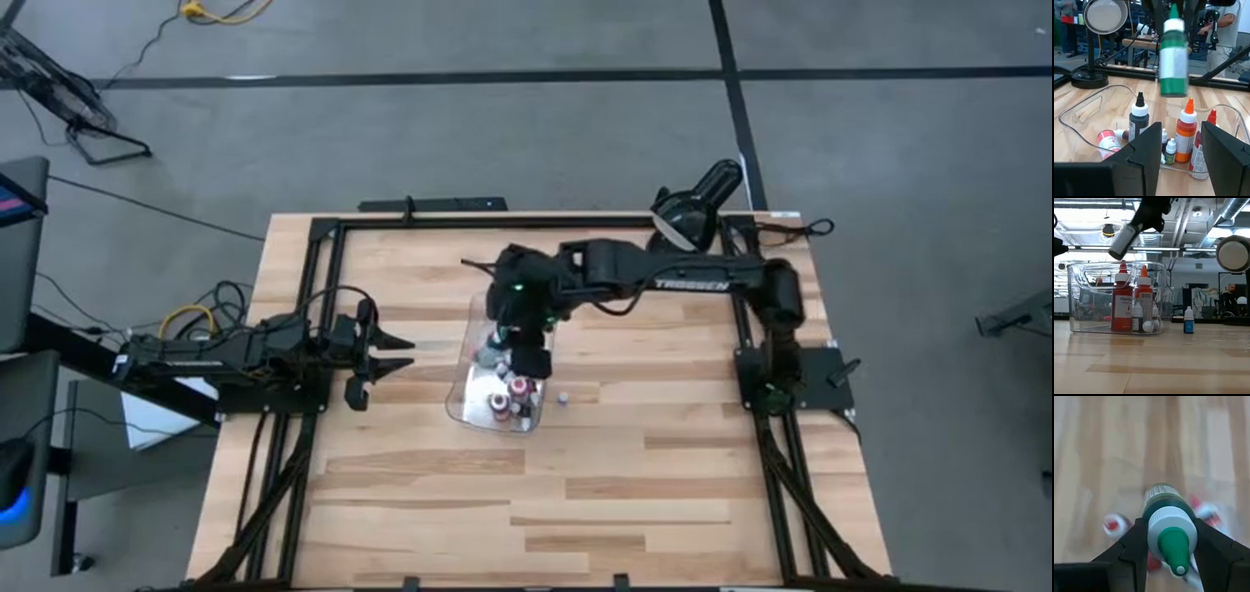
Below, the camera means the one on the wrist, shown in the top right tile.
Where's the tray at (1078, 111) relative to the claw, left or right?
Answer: It's left for the tray at (1078, 111).
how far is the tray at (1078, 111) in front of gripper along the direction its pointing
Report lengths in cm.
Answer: The tray at (1078, 111) is 32.1 centimetres ahead.
